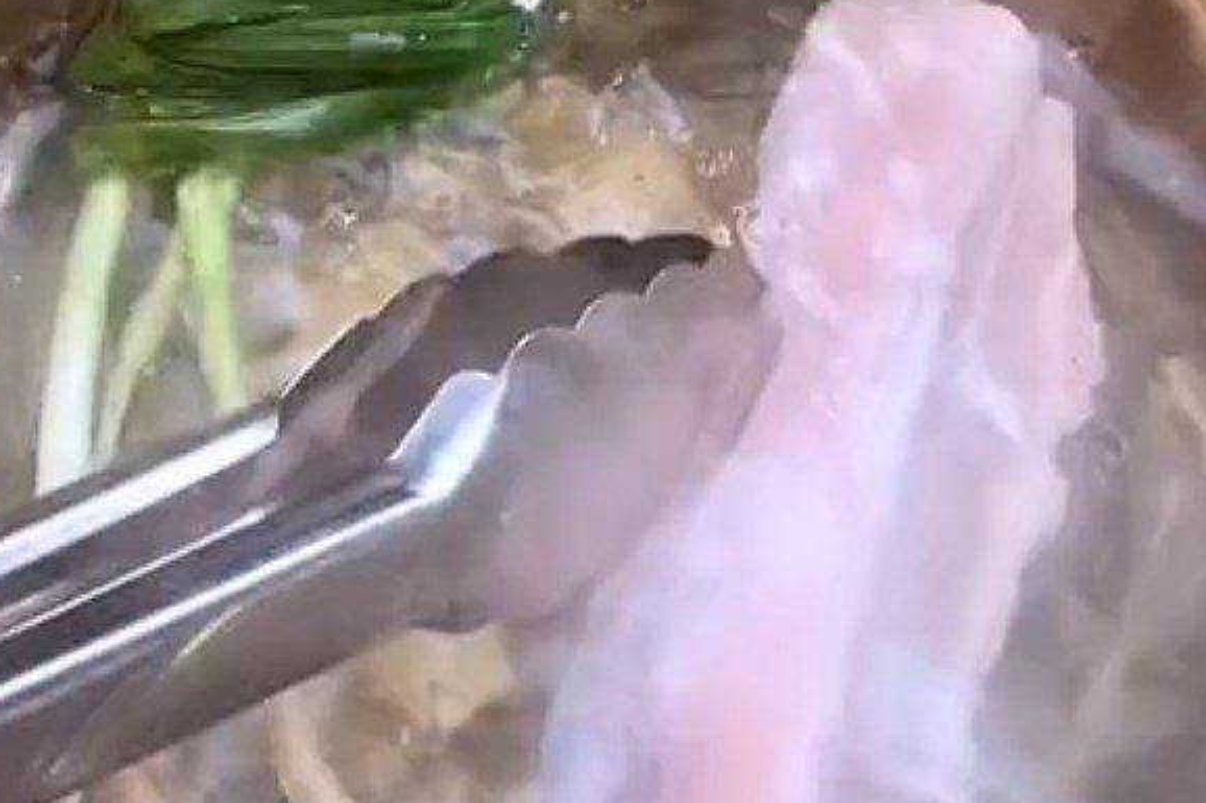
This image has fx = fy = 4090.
1. Is the spot at pixel 664,764 more distant from the camera than 1 m?
A: No B: Yes
A
2. How far off is the scallion white root at pixel 82,334 from whoever took this picture?
A: 0.958 m B: 0.554 m C: 1.659 m
B
3. The spot at pixel 937,247 to the scallion white root at pixel 82,334, how far?
A: 0.116 m B: 0.066 m
A
4. Compute the depth of the spot at pixel 107,382 in camera coordinates.
A: 2.512 m B: 0.551 m C: 1.177 m D: 0.258 m
B
5. What's the range from the camera to the spot at pixel 512,44?
A: 0.281 m B: 0.568 m
B
